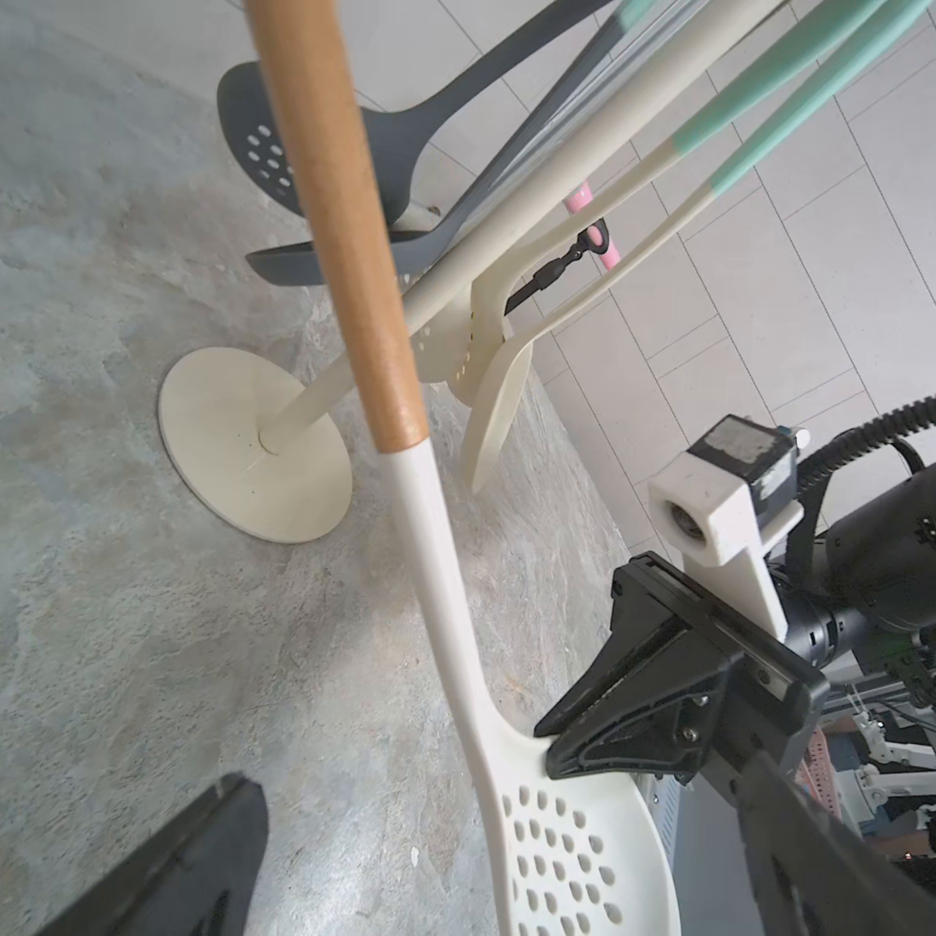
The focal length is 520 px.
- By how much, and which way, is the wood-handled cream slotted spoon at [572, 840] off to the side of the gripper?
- right: 2.6 cm
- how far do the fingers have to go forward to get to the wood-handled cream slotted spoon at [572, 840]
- 6.6 cm
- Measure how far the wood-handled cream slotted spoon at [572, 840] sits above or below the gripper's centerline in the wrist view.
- down: 12.5 cm
